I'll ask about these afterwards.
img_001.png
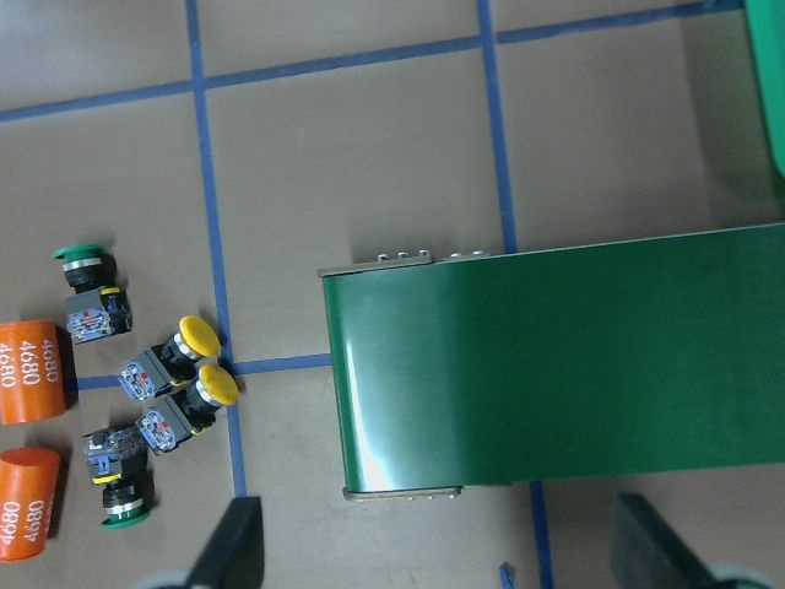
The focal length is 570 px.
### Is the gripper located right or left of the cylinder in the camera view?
right

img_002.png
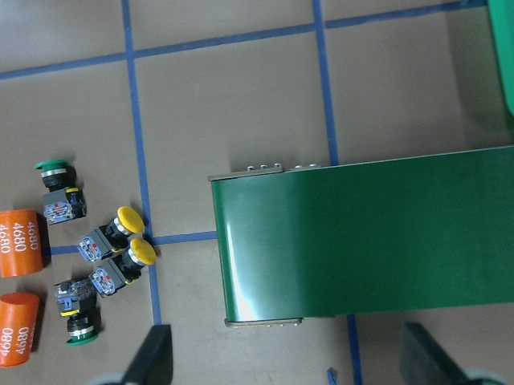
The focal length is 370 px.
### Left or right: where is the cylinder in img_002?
left

